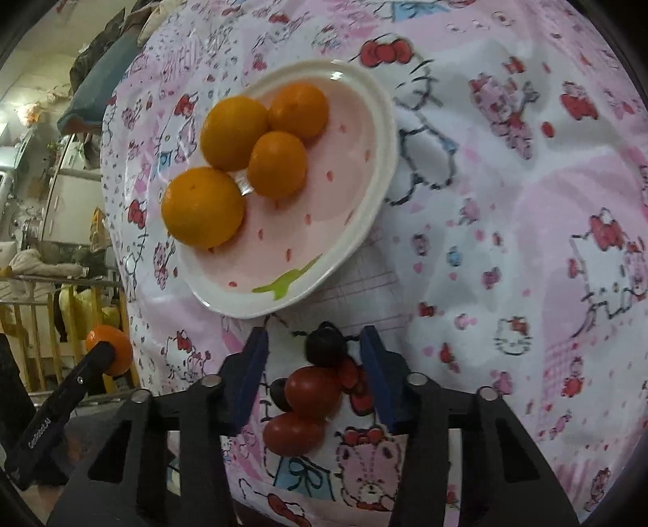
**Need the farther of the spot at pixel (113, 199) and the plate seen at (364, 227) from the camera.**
the spot at pixel (113, 199)

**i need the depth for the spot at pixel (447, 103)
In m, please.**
0.100 metres

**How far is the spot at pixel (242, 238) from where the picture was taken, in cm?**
18.4 centimetres

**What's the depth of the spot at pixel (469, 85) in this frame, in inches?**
3.6 inches

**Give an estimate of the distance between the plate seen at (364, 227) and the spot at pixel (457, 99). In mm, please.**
95 millimetres

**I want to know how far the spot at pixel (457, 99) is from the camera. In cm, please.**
9.7 centimetres

